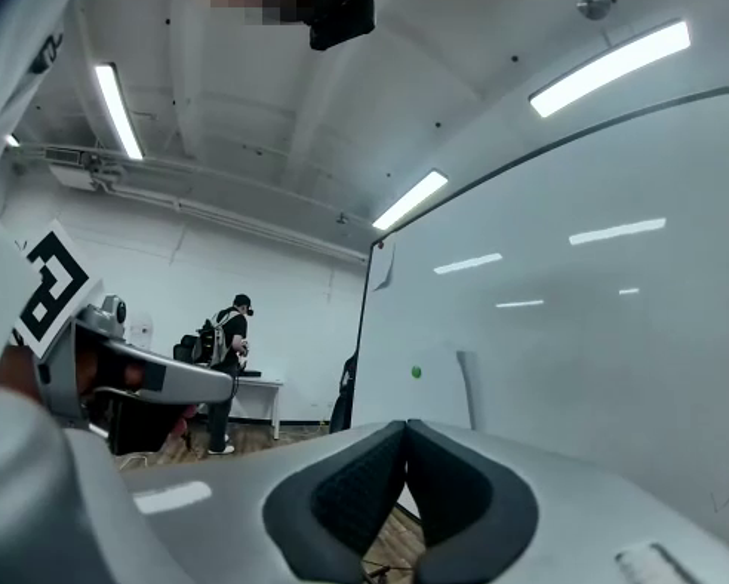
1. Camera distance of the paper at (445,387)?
Its depth is about 1.4 feet.
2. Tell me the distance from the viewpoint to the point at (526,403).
0.9 feet.
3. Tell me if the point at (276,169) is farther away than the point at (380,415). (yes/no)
yes
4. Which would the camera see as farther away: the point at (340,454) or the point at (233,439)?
The point at (233,439) is the more distant one.
